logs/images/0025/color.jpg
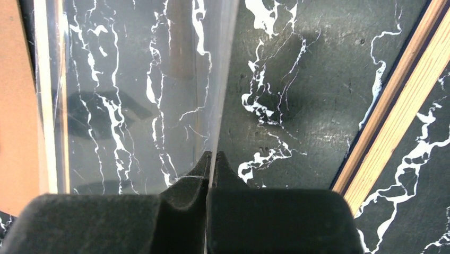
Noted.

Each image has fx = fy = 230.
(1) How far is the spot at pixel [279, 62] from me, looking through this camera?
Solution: 187 millimeters
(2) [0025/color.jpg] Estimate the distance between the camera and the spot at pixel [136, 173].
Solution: 273 millimeters
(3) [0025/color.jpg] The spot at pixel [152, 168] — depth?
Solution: 263 millimeters
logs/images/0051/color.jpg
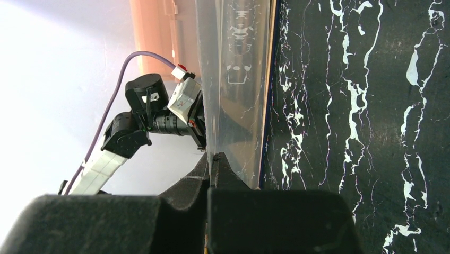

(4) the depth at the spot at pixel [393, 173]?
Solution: 206 millimeters
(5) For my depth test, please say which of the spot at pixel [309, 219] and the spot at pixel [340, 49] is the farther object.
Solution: the spot at pixel [340, 49]
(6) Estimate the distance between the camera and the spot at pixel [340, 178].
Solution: 269 millimeters
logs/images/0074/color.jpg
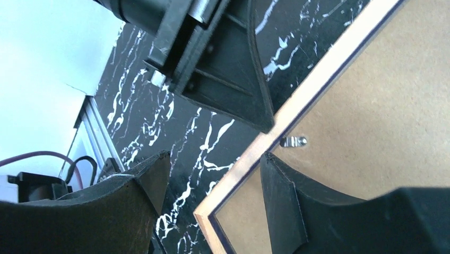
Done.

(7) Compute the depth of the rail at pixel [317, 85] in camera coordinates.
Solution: 169 millimeters
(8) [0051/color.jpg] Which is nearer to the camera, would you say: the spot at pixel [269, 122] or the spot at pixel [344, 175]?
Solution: the spot at pixel [344, 175]
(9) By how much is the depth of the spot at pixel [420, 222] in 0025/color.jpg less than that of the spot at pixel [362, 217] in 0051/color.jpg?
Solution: 51 millimeters
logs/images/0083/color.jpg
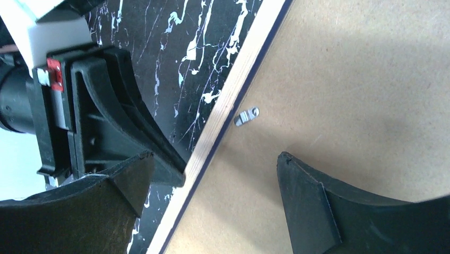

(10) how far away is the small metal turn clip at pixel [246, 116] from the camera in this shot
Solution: 173 millimeters
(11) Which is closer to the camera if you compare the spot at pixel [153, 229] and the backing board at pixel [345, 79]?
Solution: the backing board at pixel [345, 79]
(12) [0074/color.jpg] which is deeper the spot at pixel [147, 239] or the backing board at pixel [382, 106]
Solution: the backing board at pixel [382, 106]
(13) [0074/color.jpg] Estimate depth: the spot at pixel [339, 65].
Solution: 161 millimeters
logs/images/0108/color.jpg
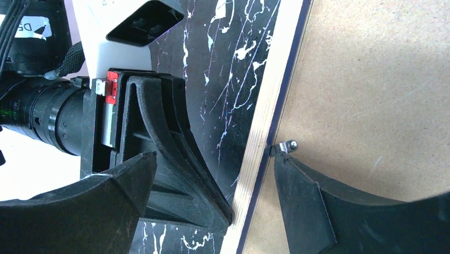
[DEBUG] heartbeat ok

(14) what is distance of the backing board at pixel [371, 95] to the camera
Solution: 115 millimeters
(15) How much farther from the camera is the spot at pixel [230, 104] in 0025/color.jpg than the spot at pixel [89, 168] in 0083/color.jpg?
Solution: 36 millimeters
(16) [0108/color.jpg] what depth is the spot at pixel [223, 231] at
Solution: 165 millimeters
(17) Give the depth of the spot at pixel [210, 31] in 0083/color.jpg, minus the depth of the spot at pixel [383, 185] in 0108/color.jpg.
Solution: 84 millimeters
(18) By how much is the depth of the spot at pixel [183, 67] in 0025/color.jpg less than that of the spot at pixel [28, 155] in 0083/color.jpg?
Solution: 313 millimeters
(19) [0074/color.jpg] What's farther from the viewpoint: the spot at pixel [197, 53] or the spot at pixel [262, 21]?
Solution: the spot at pixel [262, 21]
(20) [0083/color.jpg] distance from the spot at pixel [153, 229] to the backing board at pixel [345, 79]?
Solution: 262 millimeters
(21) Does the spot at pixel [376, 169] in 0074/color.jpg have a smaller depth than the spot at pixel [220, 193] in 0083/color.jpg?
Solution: yes
